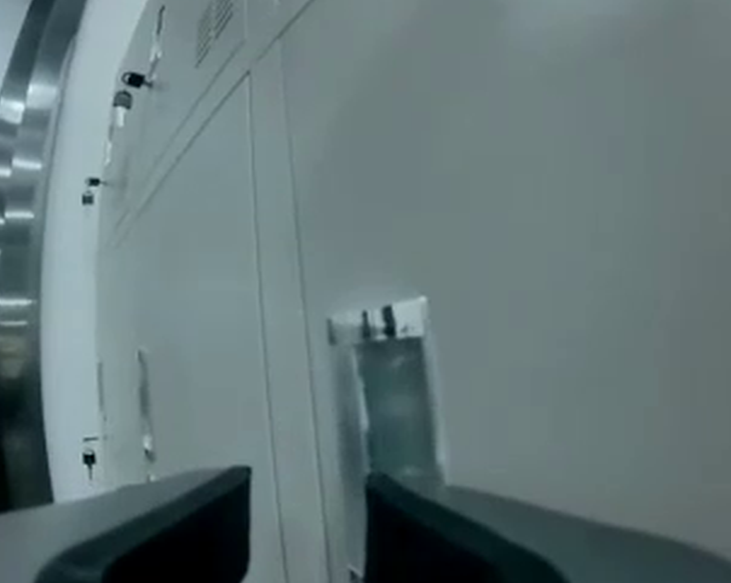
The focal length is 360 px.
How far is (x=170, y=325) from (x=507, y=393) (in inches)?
9.60

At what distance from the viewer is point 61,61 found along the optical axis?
0.578 metres

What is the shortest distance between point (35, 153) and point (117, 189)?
32.3cm

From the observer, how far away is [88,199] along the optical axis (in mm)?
534

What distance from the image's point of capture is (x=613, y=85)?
70 millimetres

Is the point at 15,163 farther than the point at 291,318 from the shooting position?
Yes

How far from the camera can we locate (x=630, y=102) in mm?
68

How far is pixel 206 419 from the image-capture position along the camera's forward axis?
0.201m

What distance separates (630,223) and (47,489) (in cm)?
79.1

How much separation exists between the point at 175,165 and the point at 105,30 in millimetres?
862

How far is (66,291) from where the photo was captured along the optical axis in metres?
0.543

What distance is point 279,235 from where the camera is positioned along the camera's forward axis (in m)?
0.155

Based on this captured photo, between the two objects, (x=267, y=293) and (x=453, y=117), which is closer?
(x=453, y=117)

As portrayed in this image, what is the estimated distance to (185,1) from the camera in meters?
0.299

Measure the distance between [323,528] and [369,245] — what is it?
0.110 meters

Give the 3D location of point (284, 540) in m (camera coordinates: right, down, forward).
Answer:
(-0.034, 0.114, 0.145)

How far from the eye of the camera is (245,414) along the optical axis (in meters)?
0.169

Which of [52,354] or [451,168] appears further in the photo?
[52,354]

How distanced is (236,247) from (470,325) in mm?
132

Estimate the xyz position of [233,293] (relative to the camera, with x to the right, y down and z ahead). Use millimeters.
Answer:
(-68, 1, 181)

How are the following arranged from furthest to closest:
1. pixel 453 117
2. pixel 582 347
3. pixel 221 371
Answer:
pixel 221 371 → pixel 453 117 → pixel 582 347

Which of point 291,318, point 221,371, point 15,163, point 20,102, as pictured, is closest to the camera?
point 291,318

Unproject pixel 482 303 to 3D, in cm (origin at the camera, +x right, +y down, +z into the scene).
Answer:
(3.0, 0.3, 9.3)
